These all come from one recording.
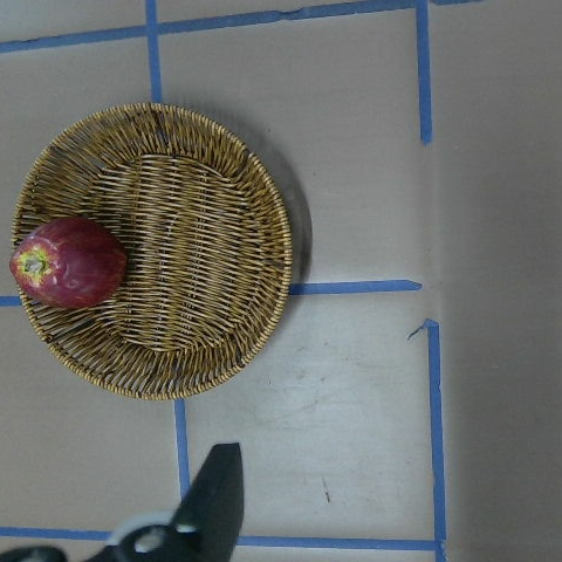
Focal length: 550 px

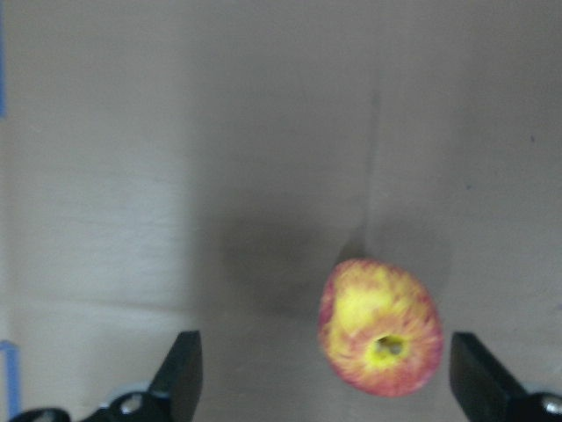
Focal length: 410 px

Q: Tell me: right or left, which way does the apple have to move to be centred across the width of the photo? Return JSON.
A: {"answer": "left"}
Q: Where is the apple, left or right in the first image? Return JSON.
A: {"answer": "left"}
